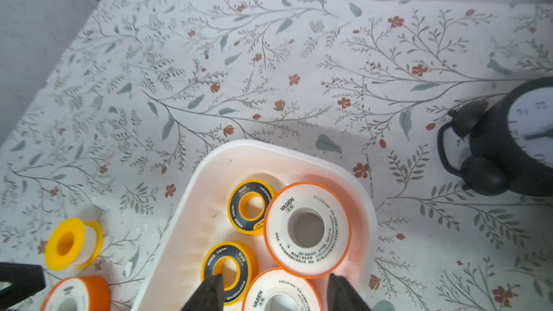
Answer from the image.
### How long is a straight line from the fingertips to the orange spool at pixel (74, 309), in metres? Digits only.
0.296

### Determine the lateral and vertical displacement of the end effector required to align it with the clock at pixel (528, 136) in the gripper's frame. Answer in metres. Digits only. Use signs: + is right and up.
(0.209, 0.028)

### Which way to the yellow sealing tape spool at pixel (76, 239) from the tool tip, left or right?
left

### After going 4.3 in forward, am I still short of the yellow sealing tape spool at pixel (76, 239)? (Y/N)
Y

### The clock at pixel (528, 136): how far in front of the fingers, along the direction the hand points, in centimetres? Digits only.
10.9

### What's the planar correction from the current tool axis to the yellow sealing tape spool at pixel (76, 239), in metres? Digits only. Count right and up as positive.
(-0.245, -0.108)

